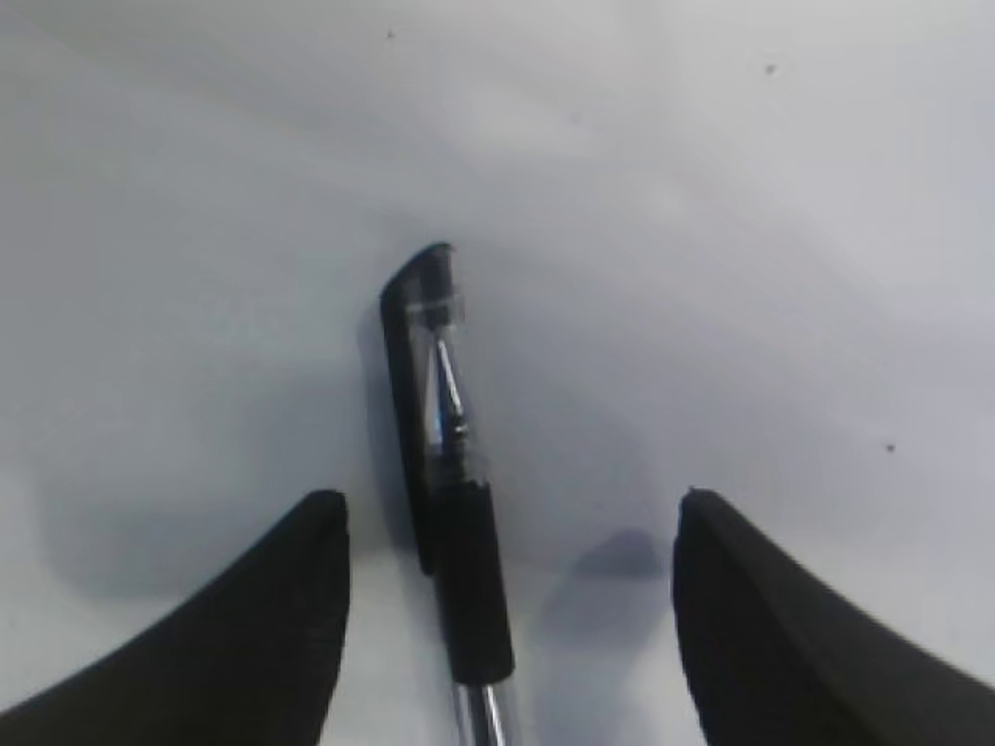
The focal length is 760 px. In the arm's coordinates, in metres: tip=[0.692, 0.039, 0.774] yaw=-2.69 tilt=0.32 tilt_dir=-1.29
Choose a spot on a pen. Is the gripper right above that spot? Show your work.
Pen: pixel (420, 302)
Going straight down, the gripper lands at: (511, 542)
Offset right in the picture ≈ -0.015 m
Offset up in the picture ≈ 0.038 m
Picture right, in the arm's axes = (cos(yaw), sin(yaw)) = (cos(-2.69), sin(-2.69)) = (-0.900, -0.436)
Picture up, in the arm's axes = (-sin(yaw), cos(yaw)) = (0.436, -0.900)
Move = offset right · picture right + offset up · picture up = -0.015 · (-0.900, -0.436) + 0.038 · (0.436, -0.900) = (0.030, -0.028) m
Target = tip + move = (0.692, 0.039) + (0.030, -0.028) = (0.722, 0.011) m
Distance to move = √(0.030² + (-0.028)²) = 0.041 m
Lined up (within 0.02 m)? 0.041 ≥ 0.02, so no
